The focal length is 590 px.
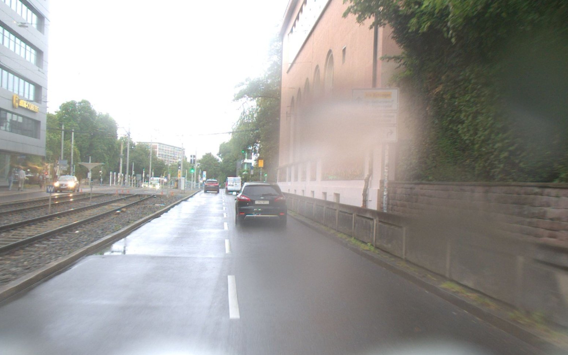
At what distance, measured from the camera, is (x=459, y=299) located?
7.81 m

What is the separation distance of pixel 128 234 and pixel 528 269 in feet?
40.6

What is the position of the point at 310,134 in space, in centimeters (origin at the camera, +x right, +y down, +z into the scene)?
(168, -262, 3792)

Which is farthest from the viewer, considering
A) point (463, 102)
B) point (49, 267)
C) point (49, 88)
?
point (49, 88)

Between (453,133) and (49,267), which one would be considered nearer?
(49,267)

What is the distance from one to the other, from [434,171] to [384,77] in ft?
18.4

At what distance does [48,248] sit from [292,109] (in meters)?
38.4

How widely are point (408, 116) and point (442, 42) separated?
6320mm

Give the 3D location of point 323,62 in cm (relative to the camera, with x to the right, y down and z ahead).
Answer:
(223, -628, 3404)

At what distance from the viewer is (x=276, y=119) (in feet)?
217

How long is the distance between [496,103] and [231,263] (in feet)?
24.1

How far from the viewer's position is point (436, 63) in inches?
599

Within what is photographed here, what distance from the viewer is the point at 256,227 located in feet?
64.7

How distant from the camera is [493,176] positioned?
44.8ft

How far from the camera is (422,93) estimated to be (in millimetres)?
16692

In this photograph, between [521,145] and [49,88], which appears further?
[49,88]

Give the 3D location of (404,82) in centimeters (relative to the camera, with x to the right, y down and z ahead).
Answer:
(431, -321, 2125)

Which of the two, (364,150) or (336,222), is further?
(364,150)

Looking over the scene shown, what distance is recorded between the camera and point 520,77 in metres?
11.6

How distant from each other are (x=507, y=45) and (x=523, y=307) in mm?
7559

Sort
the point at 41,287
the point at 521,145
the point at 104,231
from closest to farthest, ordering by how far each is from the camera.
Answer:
the point at 41,287 → the point at 521,145 → the point at 104,231

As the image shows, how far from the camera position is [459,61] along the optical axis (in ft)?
46.9

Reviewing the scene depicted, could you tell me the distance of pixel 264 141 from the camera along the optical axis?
6645 cm
